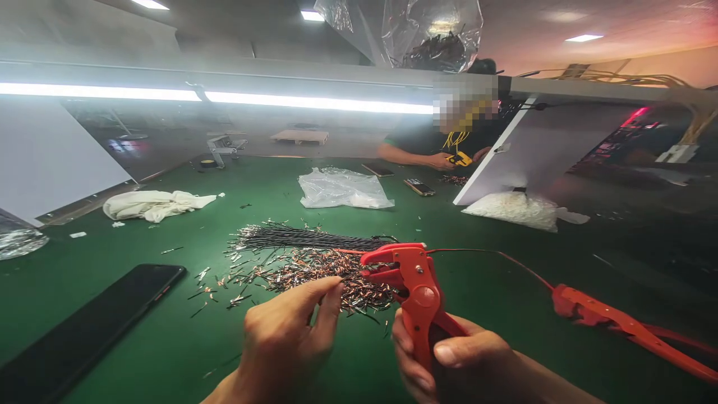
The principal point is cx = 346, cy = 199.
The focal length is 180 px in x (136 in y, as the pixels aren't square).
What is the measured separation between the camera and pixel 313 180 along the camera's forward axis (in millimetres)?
538

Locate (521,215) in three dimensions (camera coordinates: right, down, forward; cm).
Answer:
(42.7, 5.1, 43.3)

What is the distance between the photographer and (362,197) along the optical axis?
478 millimetres

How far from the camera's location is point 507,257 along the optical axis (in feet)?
1.182

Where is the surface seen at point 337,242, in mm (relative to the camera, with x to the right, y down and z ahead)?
(-19, 111, 351)

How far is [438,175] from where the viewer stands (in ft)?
2.474

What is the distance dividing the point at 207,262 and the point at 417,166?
2.823 ft

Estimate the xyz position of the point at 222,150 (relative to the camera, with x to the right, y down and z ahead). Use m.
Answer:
(-0.457, -0.246, 0.654)

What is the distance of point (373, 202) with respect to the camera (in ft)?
1.580

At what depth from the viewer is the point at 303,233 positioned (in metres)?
0.372

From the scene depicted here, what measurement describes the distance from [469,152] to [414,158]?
0.198 metres

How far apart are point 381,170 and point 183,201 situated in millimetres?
676

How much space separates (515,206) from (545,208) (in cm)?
6.3

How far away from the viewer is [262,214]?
446 mm

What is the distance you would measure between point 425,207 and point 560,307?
1.086 feet

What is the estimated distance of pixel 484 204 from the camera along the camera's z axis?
1.554 feet

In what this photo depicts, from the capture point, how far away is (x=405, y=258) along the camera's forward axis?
176 mm
